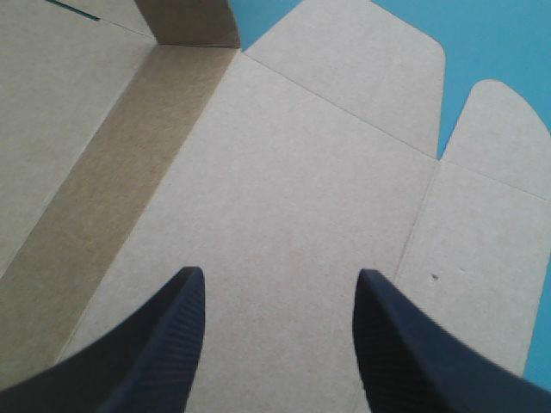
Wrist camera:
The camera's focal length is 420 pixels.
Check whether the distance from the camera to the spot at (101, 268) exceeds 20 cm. yes
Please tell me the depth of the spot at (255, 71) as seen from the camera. Close to 35.9 cm.
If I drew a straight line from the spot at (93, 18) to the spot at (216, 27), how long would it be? About 14.1 cm.
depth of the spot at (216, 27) Roughly 33.9 cm from the viewpoint.
